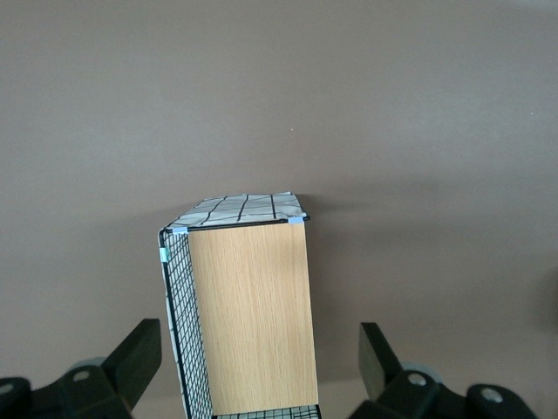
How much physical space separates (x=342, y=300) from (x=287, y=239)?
0.256m

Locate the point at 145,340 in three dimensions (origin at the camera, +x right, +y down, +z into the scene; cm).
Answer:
(-5.3, 4.9, 13.1)

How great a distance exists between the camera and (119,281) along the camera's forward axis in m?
0.579

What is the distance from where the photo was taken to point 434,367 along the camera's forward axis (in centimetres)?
65.4

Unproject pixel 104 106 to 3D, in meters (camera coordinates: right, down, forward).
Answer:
(-0.283, -0.171, 0.536)

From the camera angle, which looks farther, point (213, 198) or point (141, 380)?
point (213, 198)

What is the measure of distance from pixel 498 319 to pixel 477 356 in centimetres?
8.1

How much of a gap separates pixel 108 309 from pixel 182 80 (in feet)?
1.332

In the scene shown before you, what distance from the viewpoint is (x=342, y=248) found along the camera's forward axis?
0.585 metres

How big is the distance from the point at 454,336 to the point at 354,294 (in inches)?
8.15

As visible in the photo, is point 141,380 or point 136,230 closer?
point 141,380

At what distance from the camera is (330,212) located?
1.884 feet

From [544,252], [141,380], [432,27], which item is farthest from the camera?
[544,252]

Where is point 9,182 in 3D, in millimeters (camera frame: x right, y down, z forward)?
(-447, -53, 551)

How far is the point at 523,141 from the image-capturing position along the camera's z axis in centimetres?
56.5

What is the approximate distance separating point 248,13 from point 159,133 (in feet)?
0.762

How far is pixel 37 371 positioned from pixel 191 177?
455 mm

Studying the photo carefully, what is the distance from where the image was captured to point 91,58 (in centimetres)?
52.6

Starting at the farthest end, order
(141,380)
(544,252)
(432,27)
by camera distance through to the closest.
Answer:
1. (544,252)
2. (432,27)
3. (141,380)

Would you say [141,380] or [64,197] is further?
[64,197]

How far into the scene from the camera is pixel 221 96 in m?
0.539

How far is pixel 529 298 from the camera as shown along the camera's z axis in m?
0.611

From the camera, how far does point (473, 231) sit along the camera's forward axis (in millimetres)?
587
